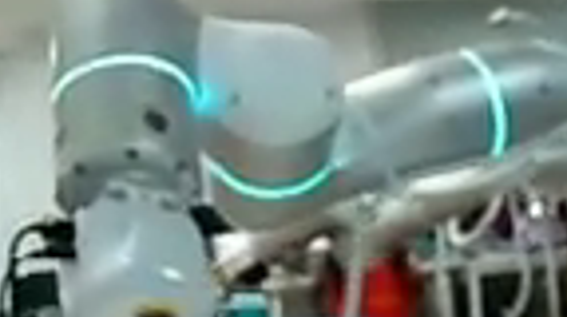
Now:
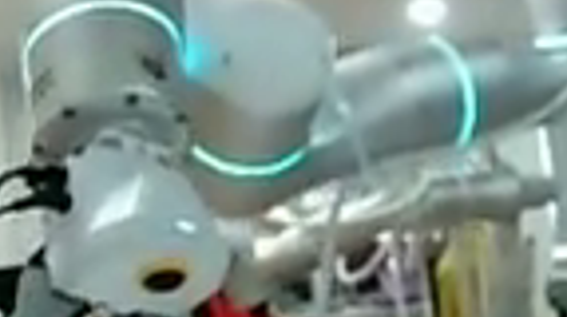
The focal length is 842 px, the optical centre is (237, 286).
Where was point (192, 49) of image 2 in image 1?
[205, 92]
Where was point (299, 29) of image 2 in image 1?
[311, 63]
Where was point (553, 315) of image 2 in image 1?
out of view
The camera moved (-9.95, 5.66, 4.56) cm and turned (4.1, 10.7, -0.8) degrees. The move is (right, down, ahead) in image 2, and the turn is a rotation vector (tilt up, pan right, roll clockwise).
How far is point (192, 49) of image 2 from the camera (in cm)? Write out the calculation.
Match in image 1: (205, 92)
Lens distortion: too large to triangulate
Estimated depth ≈ 50.8 cm
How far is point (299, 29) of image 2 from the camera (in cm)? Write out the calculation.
Match in image 1: (311, 63)
Lens distortion: too large to triangulate
Estimated depth ≈ 53.0 cm
